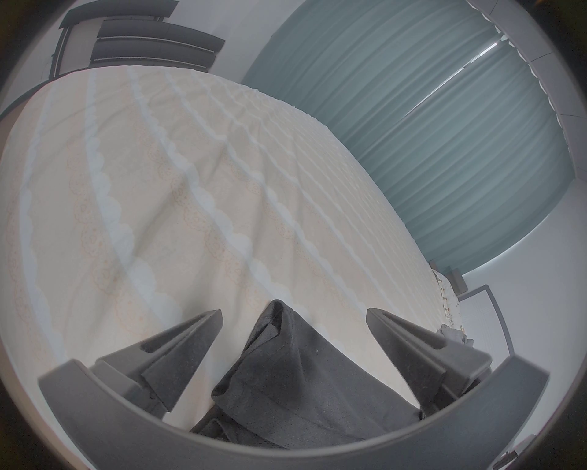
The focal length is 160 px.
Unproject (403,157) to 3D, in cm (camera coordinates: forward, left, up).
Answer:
(110.4, -94.9, 66.2)

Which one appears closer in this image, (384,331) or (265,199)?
(384,331)

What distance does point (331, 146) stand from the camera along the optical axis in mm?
655

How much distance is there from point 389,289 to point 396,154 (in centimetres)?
135.1

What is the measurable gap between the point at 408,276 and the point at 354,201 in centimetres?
30.9

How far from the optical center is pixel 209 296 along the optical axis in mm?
98

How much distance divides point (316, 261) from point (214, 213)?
12.3 cm

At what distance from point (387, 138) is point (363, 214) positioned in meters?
1.21

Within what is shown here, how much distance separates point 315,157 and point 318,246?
295 mm

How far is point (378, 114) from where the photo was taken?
1045mm

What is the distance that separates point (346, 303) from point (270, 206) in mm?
152

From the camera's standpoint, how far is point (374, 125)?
3.606 feet

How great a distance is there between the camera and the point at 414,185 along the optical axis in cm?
115.1

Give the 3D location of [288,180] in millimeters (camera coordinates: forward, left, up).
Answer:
(239, 6, 85)

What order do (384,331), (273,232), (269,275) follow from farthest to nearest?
1. (273,232)
2. (269,275)
3. (384,331)

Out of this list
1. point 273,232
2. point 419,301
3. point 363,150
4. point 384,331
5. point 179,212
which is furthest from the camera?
point 363,150

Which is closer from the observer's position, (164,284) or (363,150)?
(164,284)

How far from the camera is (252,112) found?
304 millimetres

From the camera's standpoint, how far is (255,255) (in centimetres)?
13.9

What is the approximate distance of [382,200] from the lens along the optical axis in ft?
2.62

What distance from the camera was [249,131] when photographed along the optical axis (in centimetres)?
24.5

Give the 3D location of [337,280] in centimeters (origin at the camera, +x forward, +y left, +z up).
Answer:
(19.5, -5.8, -5.8)
